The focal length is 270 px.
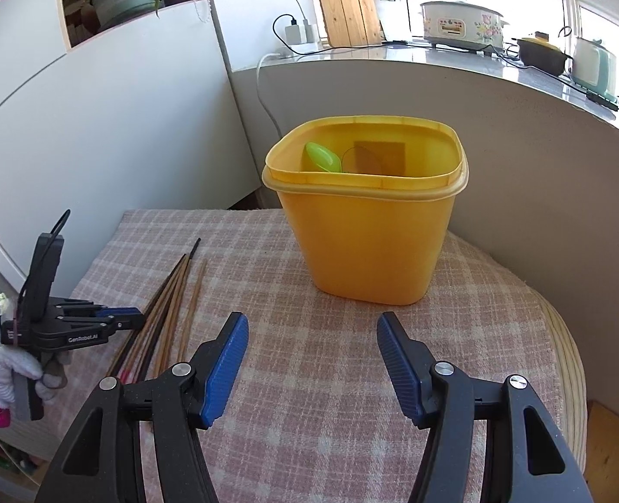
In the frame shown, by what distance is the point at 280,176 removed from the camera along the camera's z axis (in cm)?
16.5

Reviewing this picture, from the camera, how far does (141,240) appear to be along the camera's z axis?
38.7cm

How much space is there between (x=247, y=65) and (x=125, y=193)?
38.0cm

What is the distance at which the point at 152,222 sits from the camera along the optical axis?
16.24 inches

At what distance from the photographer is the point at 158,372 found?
8.55 inches

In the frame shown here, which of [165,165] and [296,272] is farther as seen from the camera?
[165,165]

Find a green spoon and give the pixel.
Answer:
[323,158]

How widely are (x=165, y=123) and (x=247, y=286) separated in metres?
0.40

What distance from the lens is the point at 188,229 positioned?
38.0 cm

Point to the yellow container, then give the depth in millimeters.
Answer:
(370, 242), 177 millimeters

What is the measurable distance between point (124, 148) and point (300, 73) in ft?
1.17

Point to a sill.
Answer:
(405, 53)

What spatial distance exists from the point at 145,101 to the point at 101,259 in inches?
12.09

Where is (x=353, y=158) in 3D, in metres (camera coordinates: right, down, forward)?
(0.042, -0.089, 0.242)

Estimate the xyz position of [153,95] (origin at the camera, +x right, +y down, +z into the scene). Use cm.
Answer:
(-30.3, -30.0, 38.6)

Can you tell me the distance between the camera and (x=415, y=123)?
19.7cm

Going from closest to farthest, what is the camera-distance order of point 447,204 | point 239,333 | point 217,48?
point 239,333, point 447,204, point 217,48

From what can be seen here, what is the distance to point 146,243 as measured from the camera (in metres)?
0.38

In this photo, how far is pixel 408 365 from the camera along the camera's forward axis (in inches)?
2.98

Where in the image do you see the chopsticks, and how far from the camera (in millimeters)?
[175, 298], 279 millimeters

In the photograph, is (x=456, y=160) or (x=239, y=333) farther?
(x=456, y=160)
